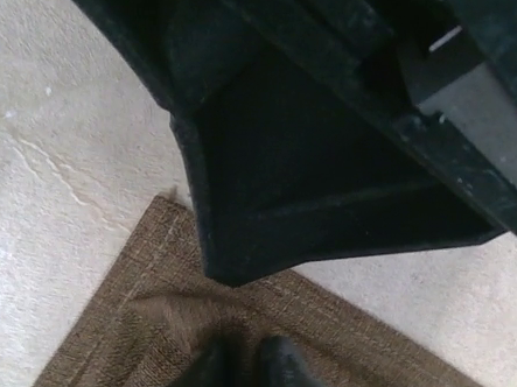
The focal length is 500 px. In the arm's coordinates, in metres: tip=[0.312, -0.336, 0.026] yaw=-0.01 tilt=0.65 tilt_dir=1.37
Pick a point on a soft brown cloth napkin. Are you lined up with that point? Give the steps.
Soft brown cloth napkin: at (158, 309)
Where the gripper would land if it went straight down: (247, 335)
Error right in the image: about -0.026 m
Error up in the image: about 0.011 m
Image right, in the arm's axes = (cos(yaw), sin(yaw)) = (cos(-0.01), sin(-0.01)) = (1.000, -0.010)
Image up, in the arm's axes = (-sin(yaw), cos(yaw)) = (0.010, 1.000)
Move = error right * image right + error up * image up = -0.026 * (1.000, -0.010) + 0.011 * (0.010, 1.000) = (-0.026, 0.011) m
Target = tip + move = (0.312, -0.336) + (-0.026, 0.011) = (0.286, -0.325) m
Distance to move = sqrt((-0.026)^2 + 0.011^2) = 0.028 m
Lined up (within 0.02 m)? 0.028 >= 0.02, so no
